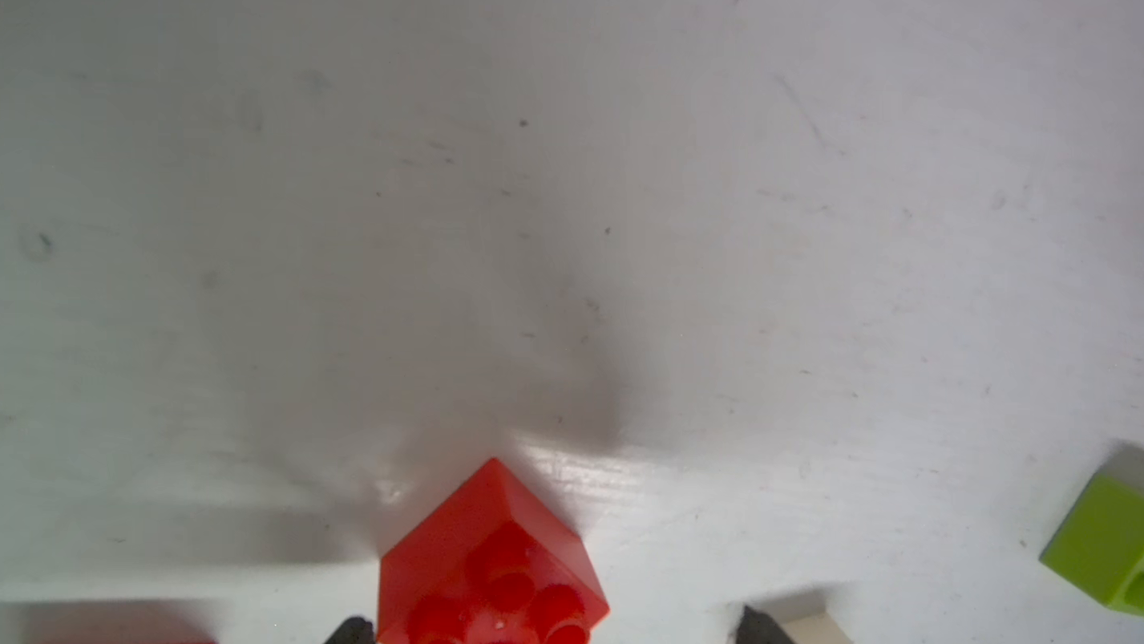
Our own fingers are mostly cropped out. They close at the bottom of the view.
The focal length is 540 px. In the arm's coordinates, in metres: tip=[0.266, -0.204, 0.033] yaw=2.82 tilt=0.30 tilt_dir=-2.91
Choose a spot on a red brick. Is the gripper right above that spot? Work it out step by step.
Red brick: pixel (490, 597)
Where the gripper would land: (555, 625)
Gap right in the image ≈ -0.012 m
Gap up in the image ≈ 0.008 m
Image right, in the arm's axes = (cos(yaw), sin(yaw)) = (cos(2.82), sin(2.82)) = (-0.949, 0.316)
Image up, in the arm's axes = (-sin(yaw), cos(yaw)) = (-0.316, -0.949)
Move = gap right × image right + gap up × image up = -0.012 × (-0.949, 0.316) + 0.008 × (-0.316, -0.949) = (0.009, -0.011) m
New position = tip + move = (0.266, -0.204) + (0.009, -0.011) = (0.275, -0.215) m
Length of the move = √(0.009² + (-0.011)²) = 0.014 m
Lined up (within 0.02 m)? 0.014 < 0.02, so yes
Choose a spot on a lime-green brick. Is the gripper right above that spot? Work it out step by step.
Lime-green brick: pixel (1123, 548)
Where the gripper would land: (555, 625)
Gap right in the image ≈ 0.168 m
Gap up in the image ≈ -0.023 m, after correcting for the viewing angle (in raw pixels, the point is above the landing spot)
Image right, in the arm's axes = (cos(yaw), sin(yaw)) = (cos(2.82), sin(2.82)) = (-0.949, 0.316)
Image up, in the arm's axes = (-sin(yaw), cos(yaw)) = (-0.316, -0.949)
Move = gap right × image right + gap up × image up = 0.168 × (-0.949, 0.316) + (-0.023) × (-0.316, -0.949) = (-0.152, 0.075) m
New position = tip + move = (0.266, -0.204) + (-0.152, 0.075) = (0.114, -0.129) m
Length of the move = √((-0.152)² + 0.075²) = 0.169 m
Lined up (within 0.02 m)? 0.169 ≥ 0.02, so no
